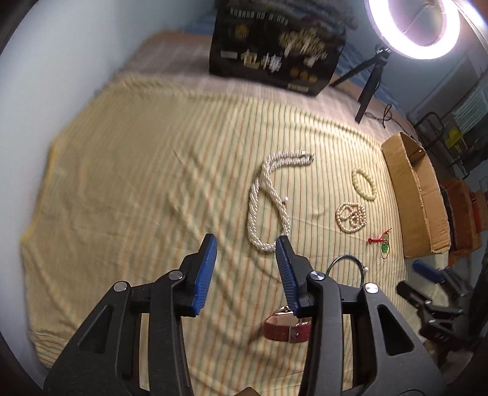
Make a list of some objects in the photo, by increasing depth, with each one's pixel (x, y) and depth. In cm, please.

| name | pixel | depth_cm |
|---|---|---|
| white pearl necklace | [356, 215] | 24.2 |
| white pearl necklace | [275, 160] | 24.8 |
| black tripod | [380, 60] | 24.8 |
| white pearl necklace | [371, 197] | 26.3 |

